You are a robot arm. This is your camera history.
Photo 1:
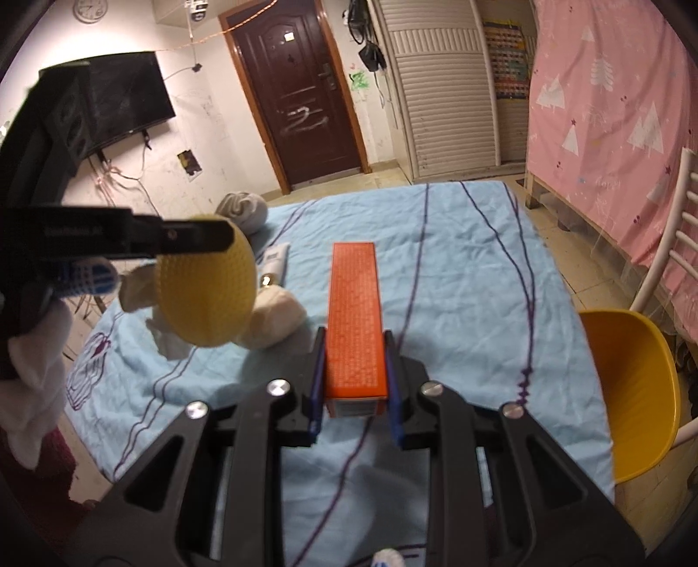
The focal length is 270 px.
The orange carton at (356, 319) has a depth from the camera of 4.6 in.
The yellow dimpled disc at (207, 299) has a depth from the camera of 5.3 in.
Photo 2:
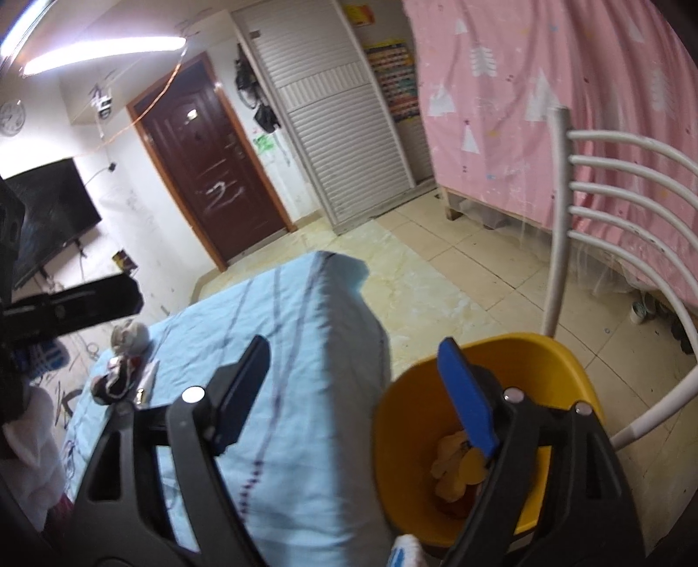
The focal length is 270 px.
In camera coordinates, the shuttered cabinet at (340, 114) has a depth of 66.2 in.
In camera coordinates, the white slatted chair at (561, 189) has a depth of 10.7 in.
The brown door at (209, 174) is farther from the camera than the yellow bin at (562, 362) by 76.0 in.
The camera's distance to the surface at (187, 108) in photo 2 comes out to 69.3 in.
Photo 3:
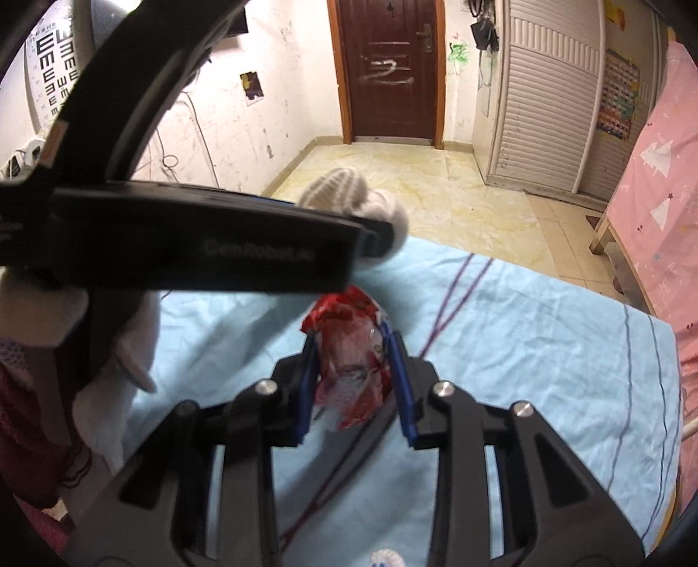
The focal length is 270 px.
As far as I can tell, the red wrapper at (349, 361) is 4.2 in from the camera.
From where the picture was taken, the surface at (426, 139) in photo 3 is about 84.1 in away.
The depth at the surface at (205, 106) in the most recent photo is 38.6 in.
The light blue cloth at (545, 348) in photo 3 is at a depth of 5.6 in.
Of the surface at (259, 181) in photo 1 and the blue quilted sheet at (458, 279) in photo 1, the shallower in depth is the blue quilted sheet at (458, 279) in photo 1.
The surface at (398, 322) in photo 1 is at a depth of 6.8 in.
